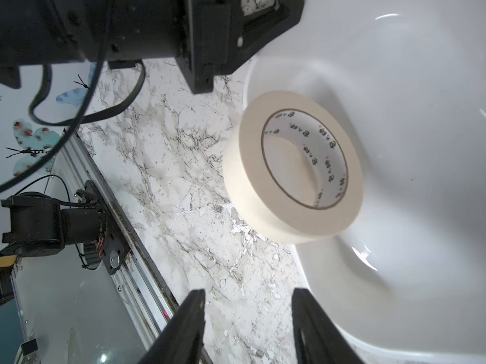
### is the roll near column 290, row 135 on the gripper's right side
A) No B) Yes
B

### fingertips to the roll, forward component along the approach axis only?
A) 7 cm B) 10 cm
B

